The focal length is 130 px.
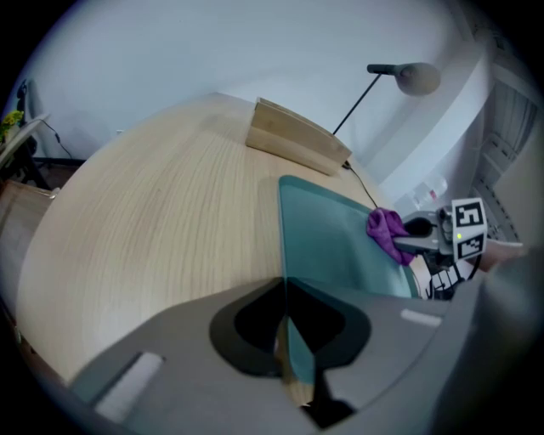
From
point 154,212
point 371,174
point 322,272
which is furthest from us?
point 371,174

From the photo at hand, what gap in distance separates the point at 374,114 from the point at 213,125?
39.87 inches

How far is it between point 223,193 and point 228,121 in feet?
0.86

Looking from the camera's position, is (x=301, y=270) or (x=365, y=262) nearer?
(x=301, y=270)

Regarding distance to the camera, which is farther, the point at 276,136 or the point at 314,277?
the point at 276,136

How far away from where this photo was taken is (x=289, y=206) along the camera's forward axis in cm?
16.8

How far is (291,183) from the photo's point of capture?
198 mm

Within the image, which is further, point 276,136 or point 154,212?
point 276,136

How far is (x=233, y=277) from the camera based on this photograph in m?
0.09

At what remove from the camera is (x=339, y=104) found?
0.57 m

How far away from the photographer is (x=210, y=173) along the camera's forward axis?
0.474ft

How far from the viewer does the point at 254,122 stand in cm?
18.6

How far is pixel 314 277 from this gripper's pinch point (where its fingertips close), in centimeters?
4.5

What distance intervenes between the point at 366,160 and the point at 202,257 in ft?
4.08

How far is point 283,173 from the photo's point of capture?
8.51 inches

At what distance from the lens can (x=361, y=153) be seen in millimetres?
832

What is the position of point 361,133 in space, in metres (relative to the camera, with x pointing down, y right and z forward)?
(-0.585, 0.626, 0.711)

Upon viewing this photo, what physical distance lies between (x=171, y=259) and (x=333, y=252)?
169 mm

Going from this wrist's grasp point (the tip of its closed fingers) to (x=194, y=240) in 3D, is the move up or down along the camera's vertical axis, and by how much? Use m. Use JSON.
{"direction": "up", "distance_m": 0.034}

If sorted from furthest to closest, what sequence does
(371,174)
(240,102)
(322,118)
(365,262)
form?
1. (371,174)
2. (322,118)
3. (240,102)
4. (365,262)

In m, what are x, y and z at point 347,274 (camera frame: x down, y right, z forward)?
(0.072, 0.090, 0.137)

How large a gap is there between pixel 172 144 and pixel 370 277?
345mm

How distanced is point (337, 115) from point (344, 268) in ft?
2.95

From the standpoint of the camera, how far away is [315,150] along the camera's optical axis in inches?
9.47

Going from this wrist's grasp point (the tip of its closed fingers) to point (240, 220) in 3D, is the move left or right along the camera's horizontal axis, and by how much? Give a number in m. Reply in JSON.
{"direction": "left", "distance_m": 0.041}

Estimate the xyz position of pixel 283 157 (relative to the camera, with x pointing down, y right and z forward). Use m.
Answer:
(-0.121, 0.021, 0.251)

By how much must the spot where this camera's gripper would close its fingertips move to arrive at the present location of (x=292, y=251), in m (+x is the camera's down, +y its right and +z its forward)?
(-0.017, 0.012, 0.018)
